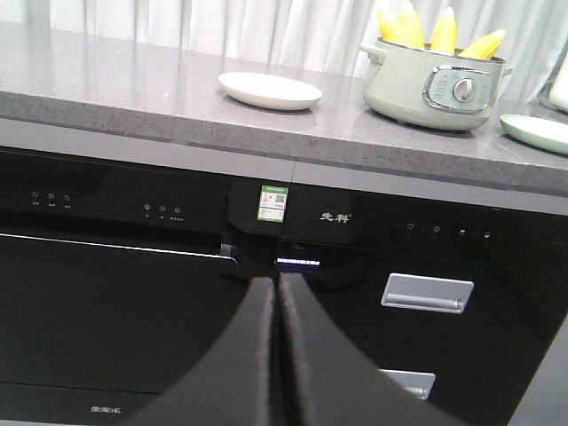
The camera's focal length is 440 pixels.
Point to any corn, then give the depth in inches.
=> (445, 34), 35 inches
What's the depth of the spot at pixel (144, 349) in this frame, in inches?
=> 33 inches
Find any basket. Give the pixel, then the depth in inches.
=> basket not found
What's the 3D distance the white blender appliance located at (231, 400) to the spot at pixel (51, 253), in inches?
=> white blender appliance not found
